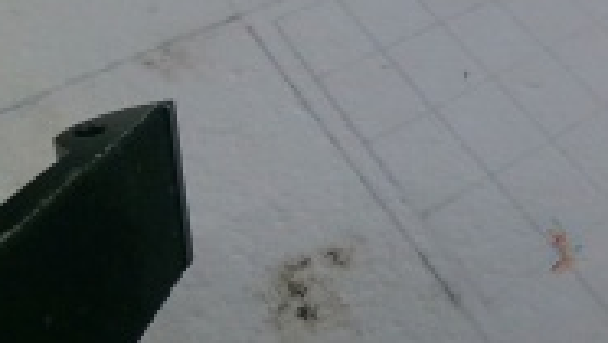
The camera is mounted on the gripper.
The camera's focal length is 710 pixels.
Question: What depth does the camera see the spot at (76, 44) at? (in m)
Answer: 0.194

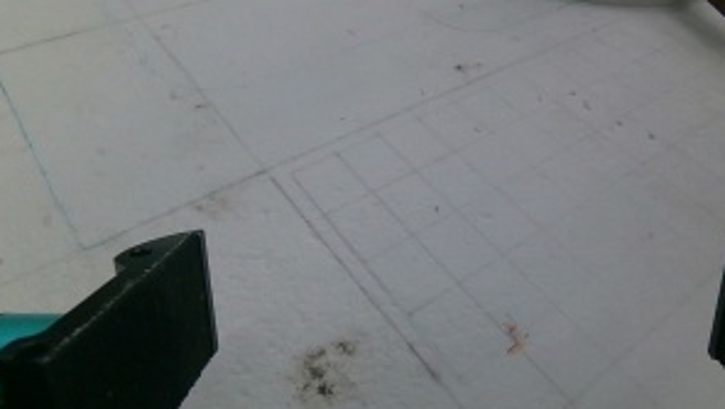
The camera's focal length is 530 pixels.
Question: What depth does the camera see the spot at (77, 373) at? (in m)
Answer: 0.063

